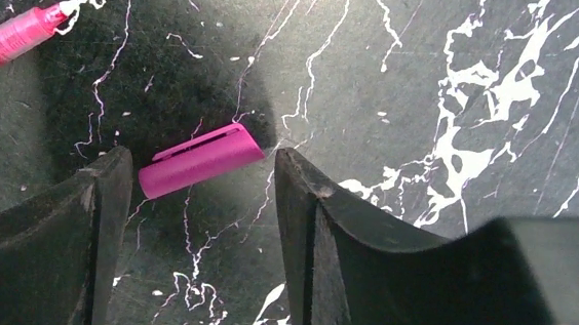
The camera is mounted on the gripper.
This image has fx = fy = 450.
**Question:** left or right: which way should the short magenta plastic pen cap at 202,160 move to be centred horizontally in the shot?
**Answer:** Right.

**Question:** Is the short magenta plastic pen cap at 202,160 less wide than 3.4 centimeters?
**Answer:** Yes.

